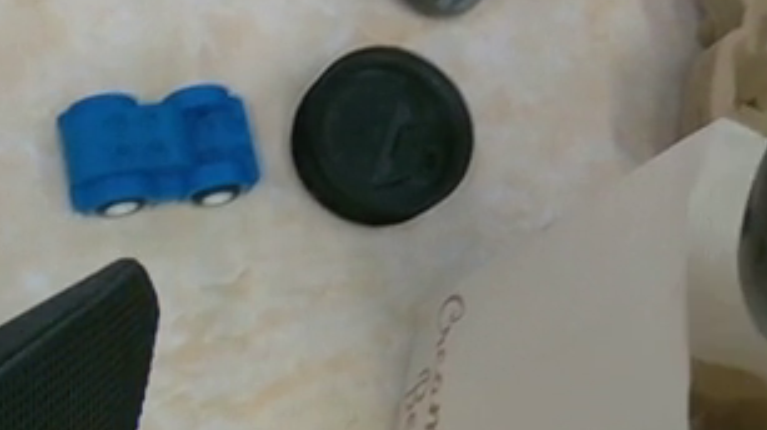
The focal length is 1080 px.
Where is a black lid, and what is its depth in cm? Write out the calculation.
Position in the image: (381, 138)
Endpoints: (318, 201), (443, 75)
Size in the image = sqrt((443 - 318)**2 + (201 - 75)**2) = 177 px
True size ~ 9.6 cm
Distance from the camera = focal length * true size / size in the image = 1080 * 9.6 / 177 = 58.6 cm
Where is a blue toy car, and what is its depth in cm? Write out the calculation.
Position in the image: (166, 151)
Endpoints: (65, 161), (251, 138)
Size in the image = sqrt((251 - 65)**2 + (161 - 138)**2) = 187 px
True size ~ 9.4 cm
Distance from the camera = focal length * true size / size in the image = 1080 * 9.4 / 187 = 54.3 cm
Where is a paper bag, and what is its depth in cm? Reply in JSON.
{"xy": [593, 351], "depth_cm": 38.5}
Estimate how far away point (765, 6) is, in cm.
73.9
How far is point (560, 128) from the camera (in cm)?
67.6
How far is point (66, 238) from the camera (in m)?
0.531
